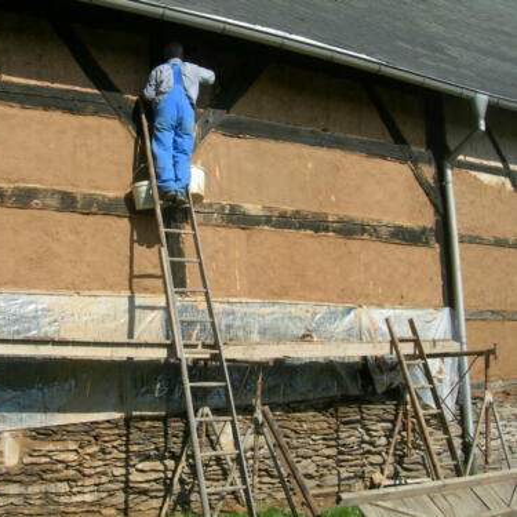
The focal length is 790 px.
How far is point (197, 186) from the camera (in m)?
6.22
